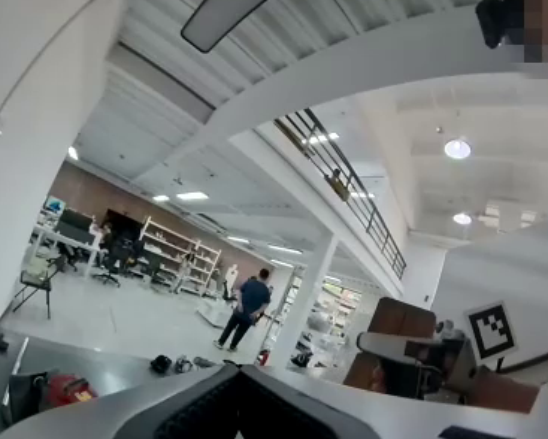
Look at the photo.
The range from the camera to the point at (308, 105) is 1.423 m.
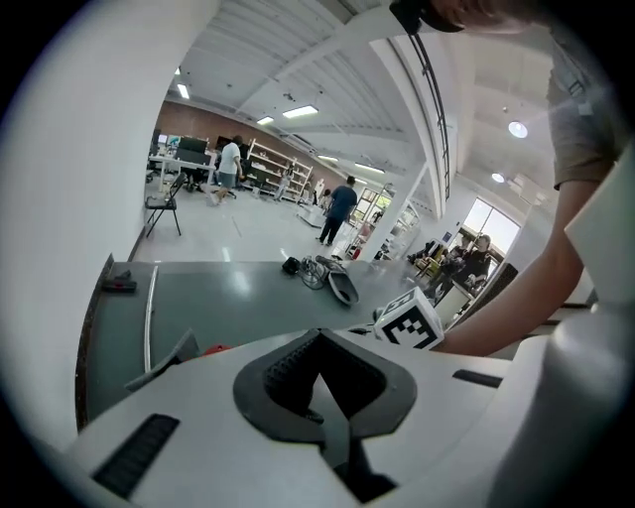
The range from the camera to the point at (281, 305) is 1.143 m.
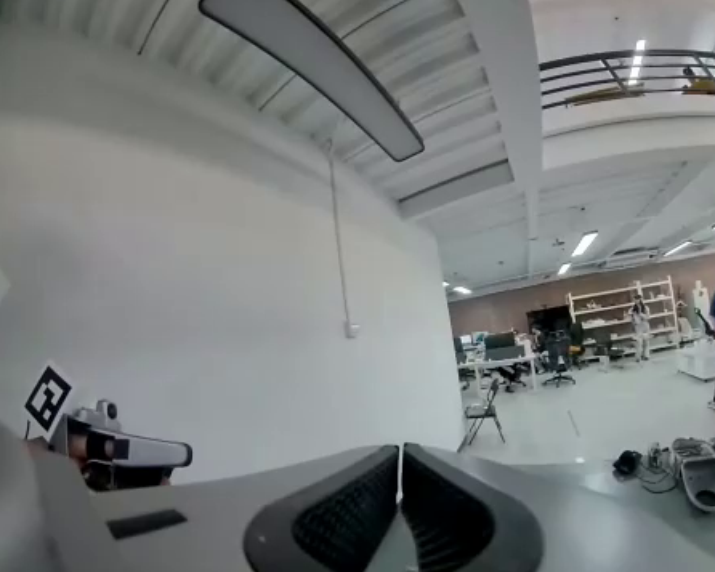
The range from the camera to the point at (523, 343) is 3.870 m.
